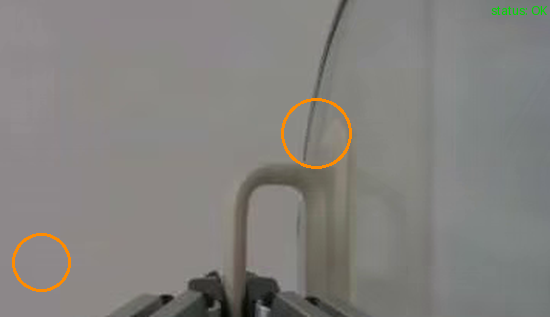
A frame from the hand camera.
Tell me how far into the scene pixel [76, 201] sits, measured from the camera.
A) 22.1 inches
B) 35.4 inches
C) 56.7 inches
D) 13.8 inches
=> A
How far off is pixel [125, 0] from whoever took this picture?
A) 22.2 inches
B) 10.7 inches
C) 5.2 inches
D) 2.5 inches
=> A
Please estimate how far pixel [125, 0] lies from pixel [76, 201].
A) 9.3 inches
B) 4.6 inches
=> A
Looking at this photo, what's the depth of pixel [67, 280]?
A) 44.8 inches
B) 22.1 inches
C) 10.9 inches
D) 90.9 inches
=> B
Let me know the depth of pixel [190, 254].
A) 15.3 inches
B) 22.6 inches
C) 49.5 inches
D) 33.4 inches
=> B
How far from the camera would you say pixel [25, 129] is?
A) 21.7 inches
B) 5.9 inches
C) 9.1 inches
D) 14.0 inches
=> A
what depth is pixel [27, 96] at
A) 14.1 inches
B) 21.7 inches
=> B
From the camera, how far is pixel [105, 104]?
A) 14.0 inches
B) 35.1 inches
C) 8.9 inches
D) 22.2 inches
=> D
